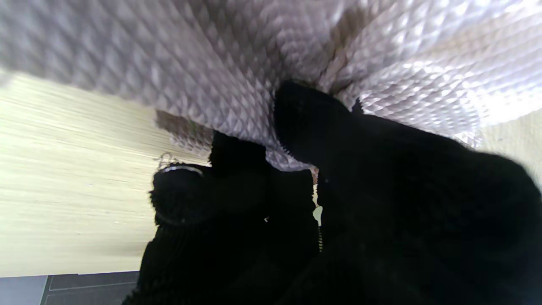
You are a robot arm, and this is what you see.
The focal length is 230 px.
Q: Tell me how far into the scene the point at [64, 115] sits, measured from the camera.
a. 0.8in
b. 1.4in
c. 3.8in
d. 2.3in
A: c.
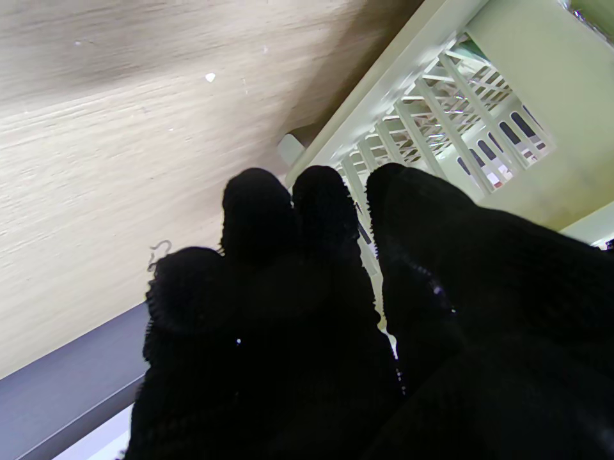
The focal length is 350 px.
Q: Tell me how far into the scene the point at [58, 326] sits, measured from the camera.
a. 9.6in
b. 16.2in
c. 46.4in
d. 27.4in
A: b.
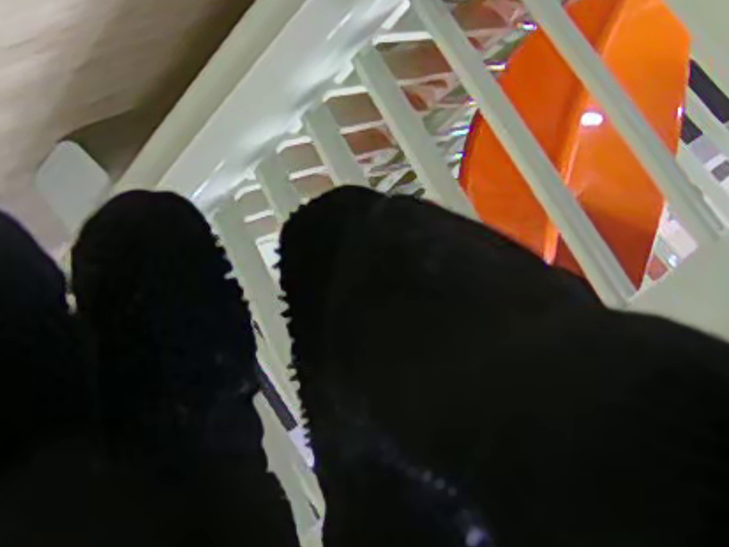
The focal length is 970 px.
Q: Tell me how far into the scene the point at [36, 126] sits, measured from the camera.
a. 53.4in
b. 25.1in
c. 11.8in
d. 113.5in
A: c.
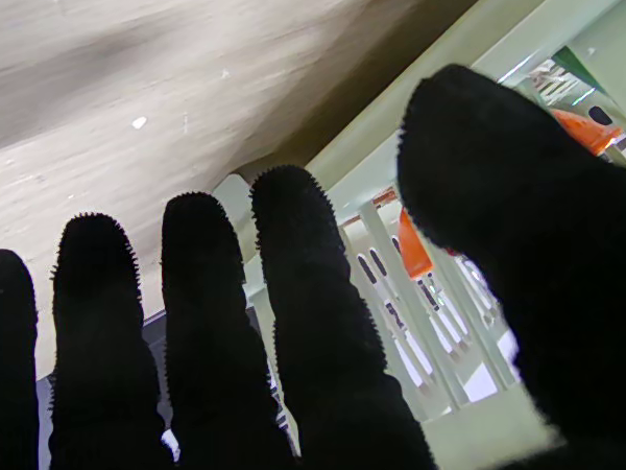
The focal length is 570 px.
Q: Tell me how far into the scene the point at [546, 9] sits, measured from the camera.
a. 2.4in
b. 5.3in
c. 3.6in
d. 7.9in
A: d.
